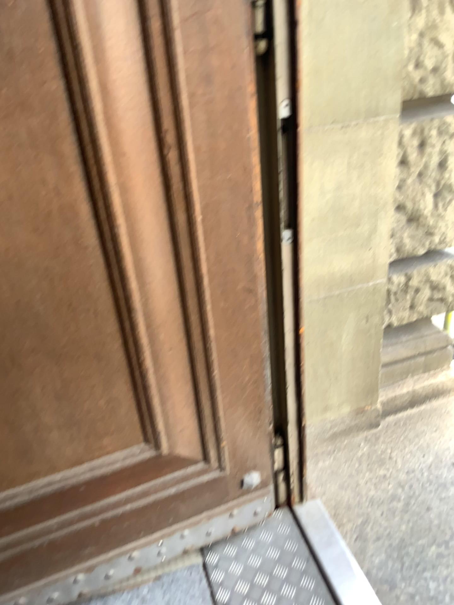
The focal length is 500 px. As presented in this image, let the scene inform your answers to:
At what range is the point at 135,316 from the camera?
3.64 feet

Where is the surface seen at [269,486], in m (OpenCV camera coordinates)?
(0.13, 0.58, 1.56)

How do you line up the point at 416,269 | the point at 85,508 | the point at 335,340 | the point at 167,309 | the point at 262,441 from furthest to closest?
the point at 416,269 → the point at 335,340 → the point at 262,441 → the point at 85,508 → the point at 167,309

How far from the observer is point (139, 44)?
0.91m

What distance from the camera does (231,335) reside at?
1251 mm

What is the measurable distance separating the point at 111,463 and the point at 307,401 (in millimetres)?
743

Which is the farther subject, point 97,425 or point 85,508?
point 85,508

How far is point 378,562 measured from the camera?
144 centimetres

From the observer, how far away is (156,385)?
1.20 metres

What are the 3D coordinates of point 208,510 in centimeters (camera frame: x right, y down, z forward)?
(-6, 61, 147)

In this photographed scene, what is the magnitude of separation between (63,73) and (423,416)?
1.74 m

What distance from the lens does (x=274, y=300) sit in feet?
4.35

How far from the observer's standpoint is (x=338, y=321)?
1.63 meters

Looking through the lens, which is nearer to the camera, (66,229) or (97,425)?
(66,229)

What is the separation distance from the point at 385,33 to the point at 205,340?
2.98 ft

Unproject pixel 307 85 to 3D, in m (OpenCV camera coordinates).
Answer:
(0.20, -0.53, 1.24)

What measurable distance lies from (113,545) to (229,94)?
1.19 metres

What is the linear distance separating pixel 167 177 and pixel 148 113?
0.42ft

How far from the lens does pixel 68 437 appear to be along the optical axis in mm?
1184

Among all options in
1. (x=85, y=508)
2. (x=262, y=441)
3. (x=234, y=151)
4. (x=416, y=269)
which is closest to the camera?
(x=234, y=151)

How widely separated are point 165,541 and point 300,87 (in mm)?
1253

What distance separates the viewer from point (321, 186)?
55.2 inches

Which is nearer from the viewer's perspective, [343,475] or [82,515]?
[82,515]
